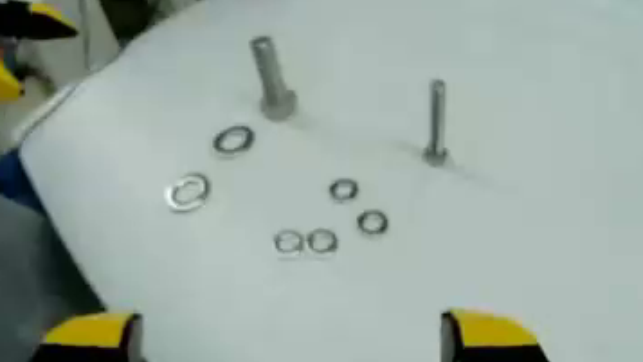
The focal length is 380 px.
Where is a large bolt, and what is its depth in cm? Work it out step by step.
Location: (276, 105)
Endpoints: (268, 37), (281, 119)
Span in pixels = √((281 - 268)² + (119 - 37)²) = 83 px
Actual span ≈ 6.8 cm
Depth = focal length · actual span / span in pixels = 380 · 6.8 / 83 = 31.1 cm
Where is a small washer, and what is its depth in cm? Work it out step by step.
Location: (188, 193)
Endpoints: (167, 203), (208, 183)
Span in pixels = √((208 - 167)² + (203 - 183)²) = 46 px
Actual span ≈ 3.4 cm
Depth = focal length · actual span / span in pixels = 380 · 3.4 / 46 = 28.1 cm
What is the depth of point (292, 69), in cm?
37.0
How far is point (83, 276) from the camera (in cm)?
23.9
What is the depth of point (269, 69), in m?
0.29
